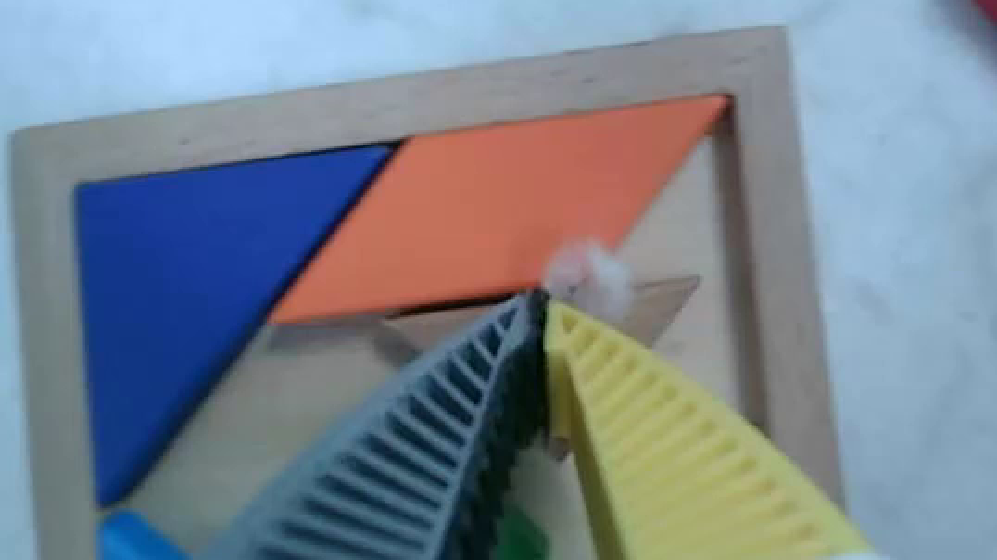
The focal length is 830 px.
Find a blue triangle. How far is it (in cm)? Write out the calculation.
Pixel: (188, 253)
Edges: (77, 198), (252, 332)
Size in the image = √((252 - 77)² + (332 - 198)²) = 220 px
Physical size ≈ 3.4 cm
Distance from the camera = focal length · physical size / size in the image = 830 · 3.4 / 220 = 12.8 cm
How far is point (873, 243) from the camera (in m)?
0.13
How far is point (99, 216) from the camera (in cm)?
12.7
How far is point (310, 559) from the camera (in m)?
0.08
